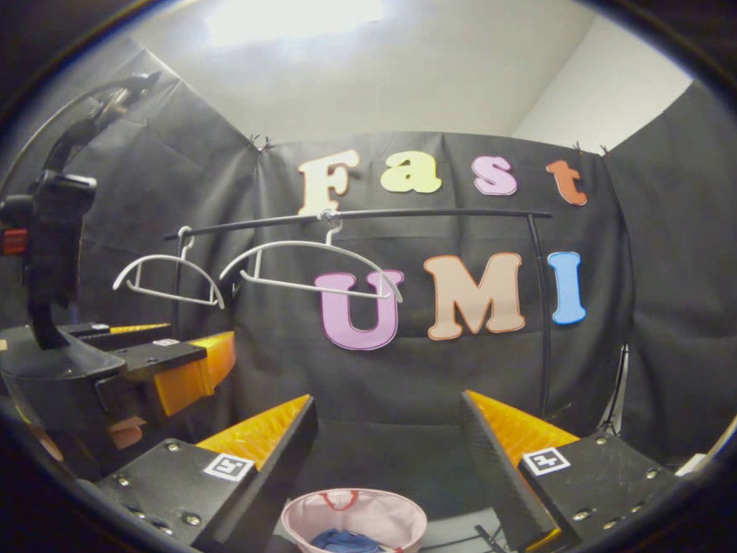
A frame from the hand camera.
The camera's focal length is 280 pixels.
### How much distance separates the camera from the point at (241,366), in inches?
34.9

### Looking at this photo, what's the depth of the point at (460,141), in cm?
107.5

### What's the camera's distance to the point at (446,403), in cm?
78.5

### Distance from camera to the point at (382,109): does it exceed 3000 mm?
no

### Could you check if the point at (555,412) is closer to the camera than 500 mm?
no

